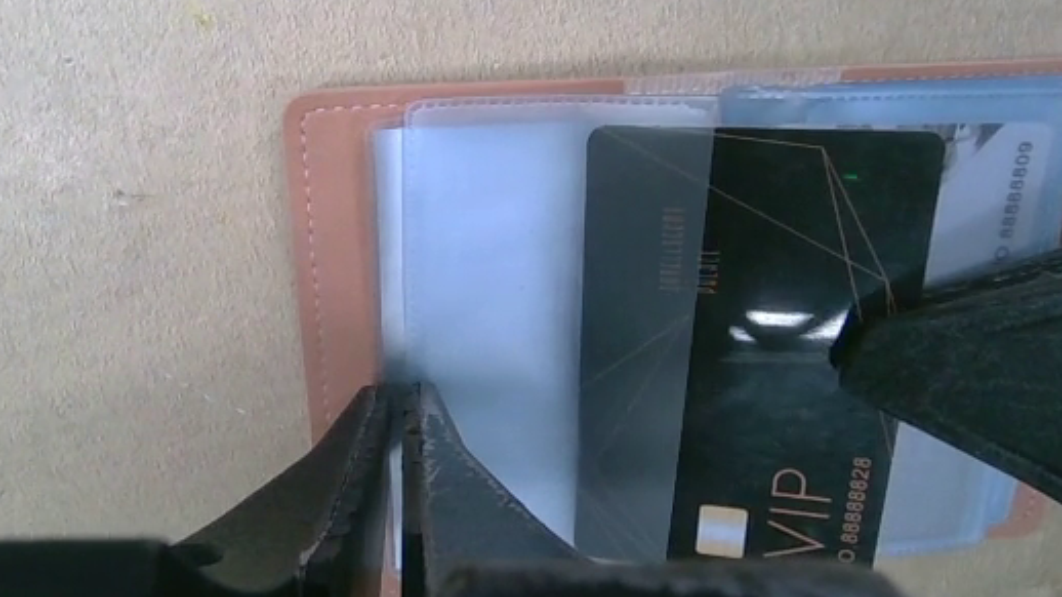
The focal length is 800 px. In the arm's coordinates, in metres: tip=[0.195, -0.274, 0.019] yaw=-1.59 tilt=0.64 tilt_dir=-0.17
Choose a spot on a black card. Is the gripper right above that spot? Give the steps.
Black card: pixel (739, 325)
Going straight down, the gripper lands at: (394, 390)
Error right in the picture ≈ 0.062 m
Error up in the picture ≈ 0.016 m
Picture right, in the arm's axes = (cos(yaw), sin(yaw)) = (cos(-1.59), sin(-1.59)) = (-0.019, -1.000)
Picture up, in the arm's axes = (-sin(yaw), cos(yaw)) = (1.000, -0.019)
Move = error right × picture right + error up × picture up = 0.062 × (-0.019, -1.000) + 0.016 × (1.000, -0.019) = (0.015, -0.062) m
New position = tip + move = (0.195, -0.274) + (0.015, -0.062) = (0.210, -0.336) m
Length of the move = √(0.015² + (-0.062)²) = 0.064 m
Lined up (within 0.02 m)? 0.064 ≥ 0.02, so no
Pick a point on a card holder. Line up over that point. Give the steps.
Card holder: pixel (333, 284)
Going straight down, the gripper lands at: (394, 390)
Error right in the picture ≈ -0.011 m
Error up in the picture ≈ 0.022 m
Picture right, in the arm's axes = (cos(yaw), sin(yaw)) = (cos(-1.59), sin(-1.59)) = (-0.019, -1.000)
Picture up, in the arm's axes = (-sin(yaw), cos(yaw)) = (1.000, -0.019)
Move = error right × picture right + error up × picture up = -0.011 × (-0.019, -1.000) + 0.022 × (1.000, -0.019) = (0.022, 0.011) m
New position = tip + move = (0.195, -0.274) + (0.022, 0.011) = (0.217, -0.263) m
Length of the move = √(0.022² + 0.011²) = 0.025 m
Lined up to begin with (within 0.02 m)? 0.025 ≥ 0.02, so no
